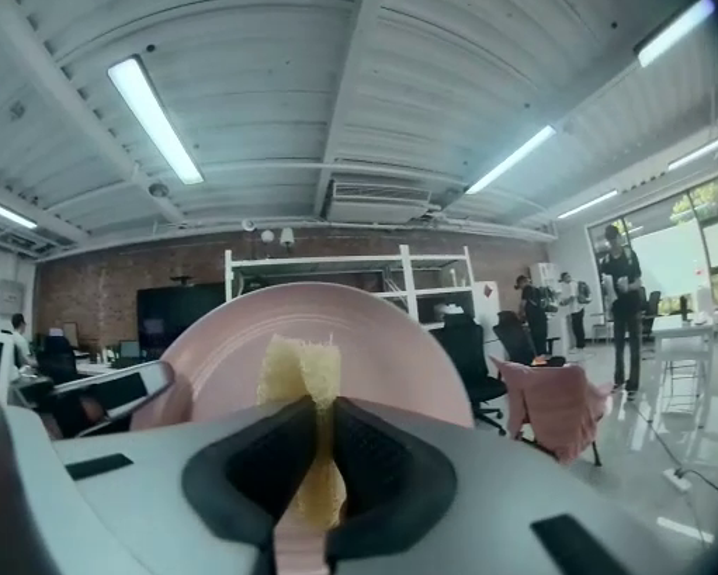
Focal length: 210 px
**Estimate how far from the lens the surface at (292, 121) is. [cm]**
Roughly 150.7 centimeters from the viewpoint.

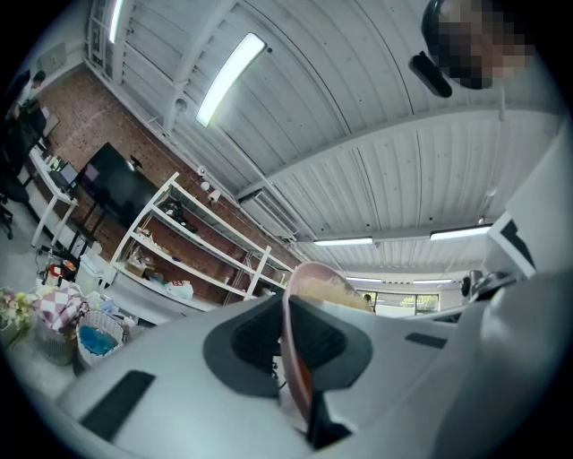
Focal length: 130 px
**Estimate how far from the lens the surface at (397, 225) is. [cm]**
Roughly 205.5 centimeters from the viewpoint.

